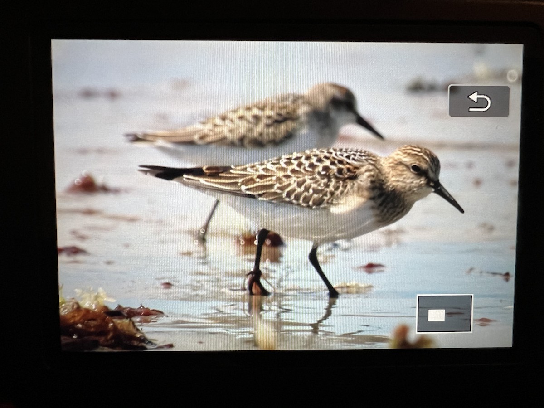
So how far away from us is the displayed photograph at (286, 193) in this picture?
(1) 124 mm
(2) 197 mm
1

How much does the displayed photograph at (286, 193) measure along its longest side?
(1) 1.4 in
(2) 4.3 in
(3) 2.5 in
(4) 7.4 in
3

